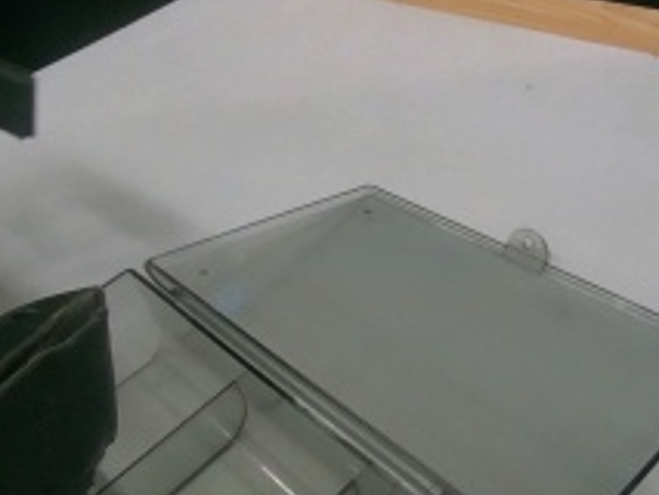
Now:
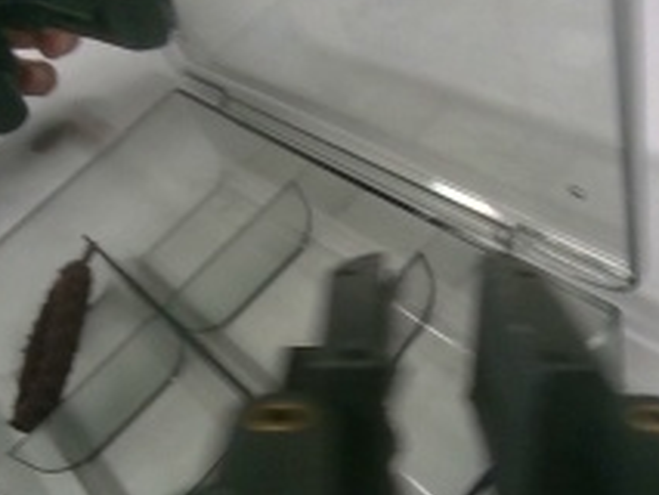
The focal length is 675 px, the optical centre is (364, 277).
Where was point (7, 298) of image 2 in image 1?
out of view
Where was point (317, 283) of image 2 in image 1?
[244, 484]
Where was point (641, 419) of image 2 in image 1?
on the gripper
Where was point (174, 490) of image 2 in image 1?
out of view
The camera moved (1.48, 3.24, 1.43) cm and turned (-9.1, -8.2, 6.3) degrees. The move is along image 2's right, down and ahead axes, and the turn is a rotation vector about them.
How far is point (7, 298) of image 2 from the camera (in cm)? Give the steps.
In image 1: out of view, so can't triangulate
Estimated depth ≈ 23.4 cm
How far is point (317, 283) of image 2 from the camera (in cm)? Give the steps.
In image 1: (244, 484)
Lens distortion: small
Corrected for the turn = (244, 484) rotated by (9.1, 8.2, -6.3) degrees = (361, 375)
Disparity in y = 375 - 283 = 92 px
Pixels from centre = 375 - 277 = 98 px
Depth = (focal length × move down - pixels from centre × move ahead) / disparity = (675 × 3.24 - 98 × 1.43) / 92 = (2187 - 140.14) / 92 = 2046.86 / 92 = 22.2 cm
